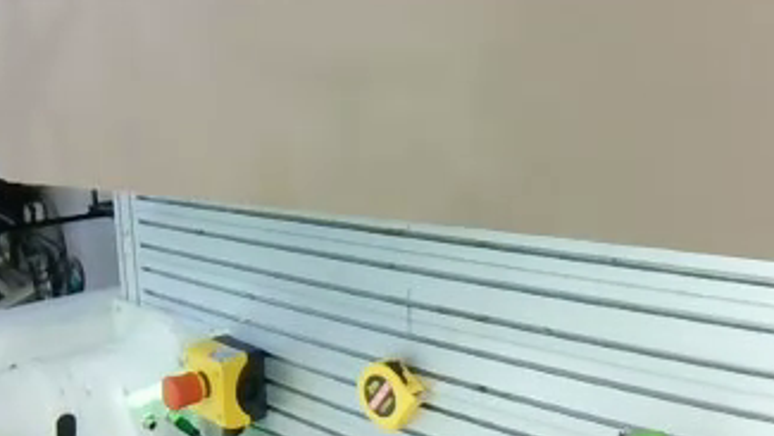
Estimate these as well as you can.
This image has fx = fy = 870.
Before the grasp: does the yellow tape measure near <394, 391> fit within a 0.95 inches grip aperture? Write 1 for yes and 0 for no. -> 0
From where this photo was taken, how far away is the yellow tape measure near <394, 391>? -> 74.1 centimeters
